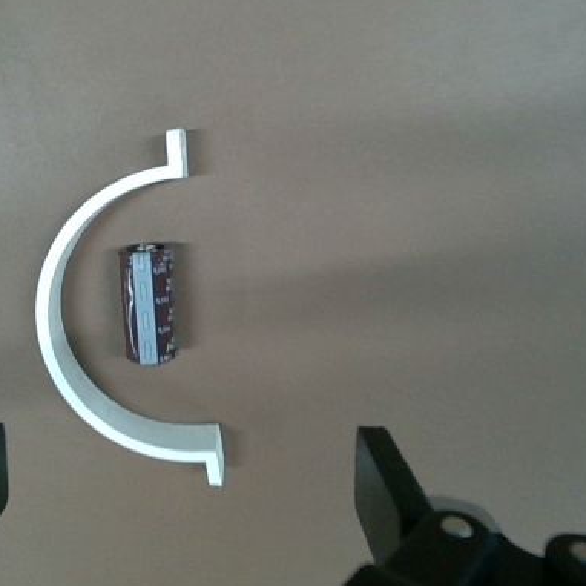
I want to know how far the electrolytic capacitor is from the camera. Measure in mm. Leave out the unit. 312
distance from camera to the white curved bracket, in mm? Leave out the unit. 325
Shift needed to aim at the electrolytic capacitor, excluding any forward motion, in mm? left: 26, up: 14
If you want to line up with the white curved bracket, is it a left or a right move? left
